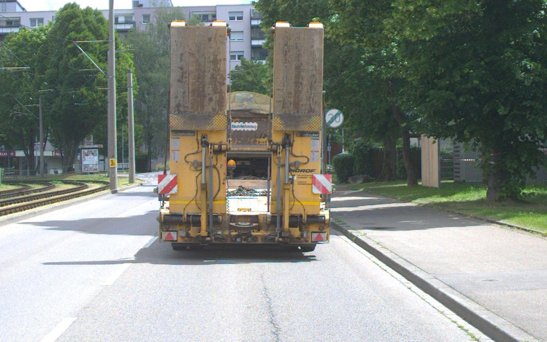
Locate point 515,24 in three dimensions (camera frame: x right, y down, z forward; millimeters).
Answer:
(5944, -3586, 30533)

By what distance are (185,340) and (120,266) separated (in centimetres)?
703

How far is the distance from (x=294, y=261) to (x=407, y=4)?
11719mm

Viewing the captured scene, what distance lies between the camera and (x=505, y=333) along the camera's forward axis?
10320mm

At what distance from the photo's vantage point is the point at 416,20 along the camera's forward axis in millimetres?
28686

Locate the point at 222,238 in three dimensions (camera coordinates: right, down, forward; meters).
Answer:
(-0.74, 0.97, 17.79)

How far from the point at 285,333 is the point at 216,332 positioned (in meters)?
0.61

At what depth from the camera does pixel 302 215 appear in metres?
17.8

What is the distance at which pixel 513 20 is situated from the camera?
30.4 metres

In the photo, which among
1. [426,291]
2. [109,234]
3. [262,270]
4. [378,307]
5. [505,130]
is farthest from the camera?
[505,130]

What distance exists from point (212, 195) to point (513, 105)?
13.5 meters

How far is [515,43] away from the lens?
29389 mm

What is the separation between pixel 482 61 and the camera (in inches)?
1185

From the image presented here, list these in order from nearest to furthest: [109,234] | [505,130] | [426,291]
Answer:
1. [426,291]
2. [109,234]
3. [505,130]

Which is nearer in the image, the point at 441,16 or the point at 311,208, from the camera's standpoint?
the point at 311,208

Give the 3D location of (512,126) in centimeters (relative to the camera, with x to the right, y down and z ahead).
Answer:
(581, -107, 3014)

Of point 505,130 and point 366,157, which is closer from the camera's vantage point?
point 505,130

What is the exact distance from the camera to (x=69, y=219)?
29.8 m

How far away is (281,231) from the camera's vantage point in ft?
58.9

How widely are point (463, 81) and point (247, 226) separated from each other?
499 inches

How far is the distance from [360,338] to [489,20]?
67.6ft

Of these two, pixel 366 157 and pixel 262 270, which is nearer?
pixel 262 270

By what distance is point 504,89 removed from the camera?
1158 inches
